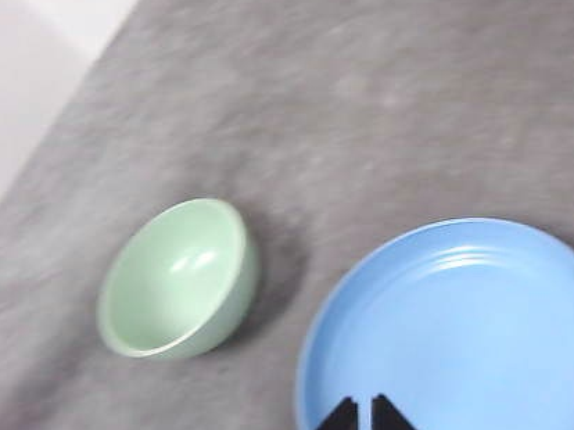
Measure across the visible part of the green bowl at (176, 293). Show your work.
Real size: about 13.3 cm
Edge pixels: (116, 351), (243, 223)
Size in the image = sqrt((243 - 116)^2 + (351 - 223)^2) = 180 px
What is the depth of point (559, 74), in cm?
46.3
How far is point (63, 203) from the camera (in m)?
0.702
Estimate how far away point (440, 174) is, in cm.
46.9
